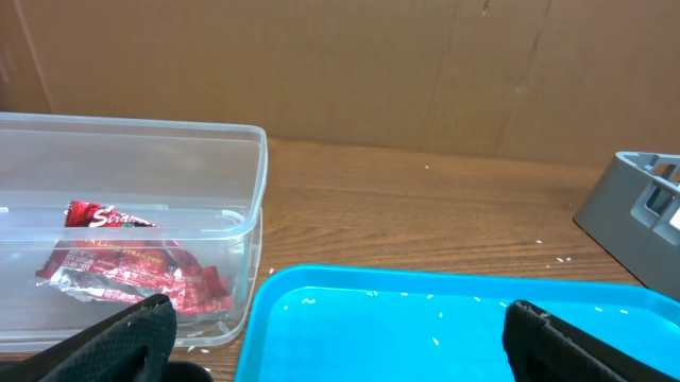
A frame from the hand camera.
How distant is the red wrapper at (121, 271) from the gripper fingertips? A rough figure will do.
Answer:
19 cm
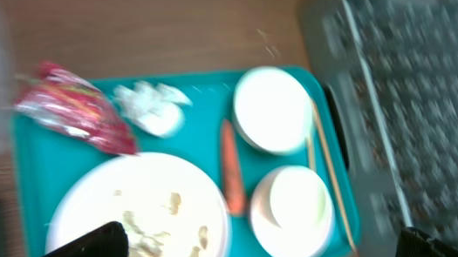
How distant is the plate at (133, 183) from the gripper fingertips? A rough figure will do.
Answer:
28 cm
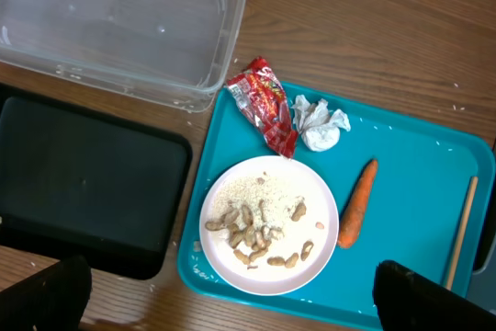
How distant is the carrot from the gripper fingertips? A rough figure will do.
Answer:
34 cm
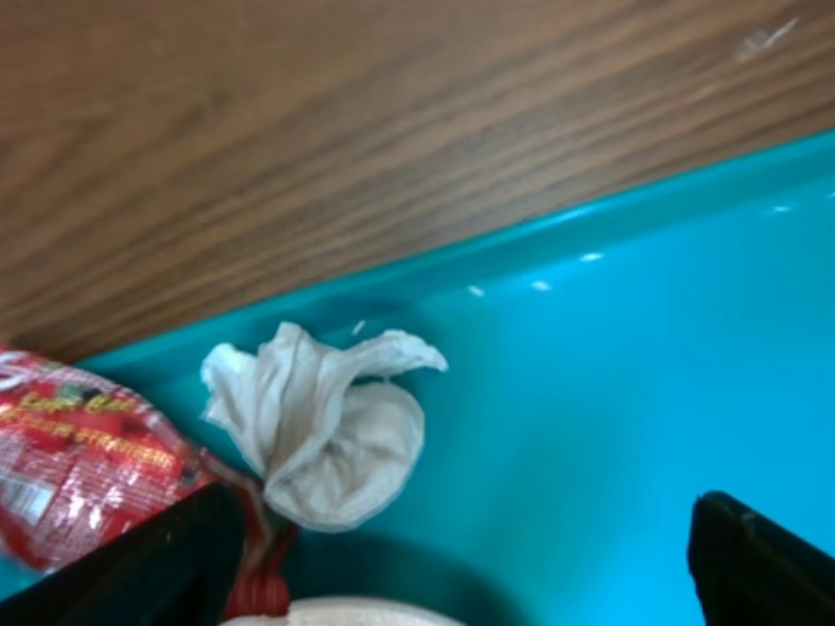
How distant is the teal tray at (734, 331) from the gripper fingertips? A rough figure will do.
Answer:
16 cm
